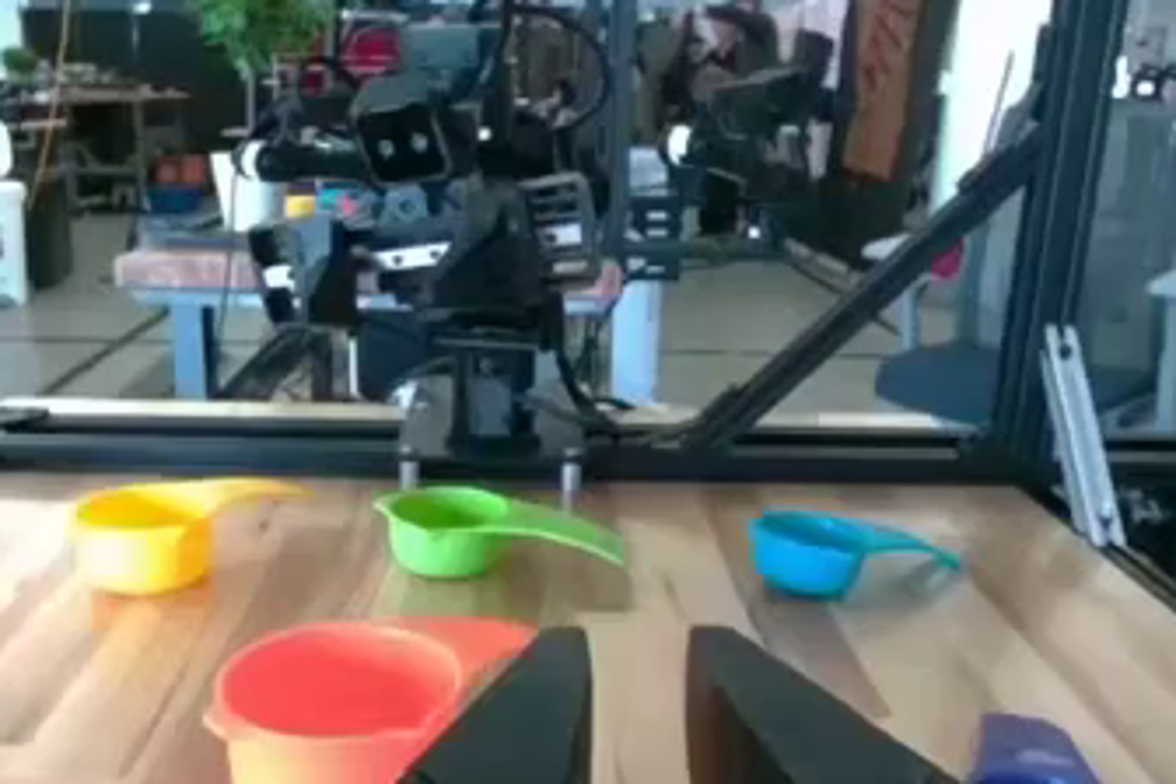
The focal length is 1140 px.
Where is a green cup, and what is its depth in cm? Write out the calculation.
Location: (456, 523)
Edge pixels: (390, 532), (614, 532)
Span in pixels = 614 - 390 = 224 px
True span ≈ 12.0 cm
Distance from the camera = focal length × true span / span in pixels = 1140 × 12.0 / 224 = 61.1 cm
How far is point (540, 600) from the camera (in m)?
0.593
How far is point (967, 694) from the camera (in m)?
0.504
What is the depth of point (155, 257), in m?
1.805
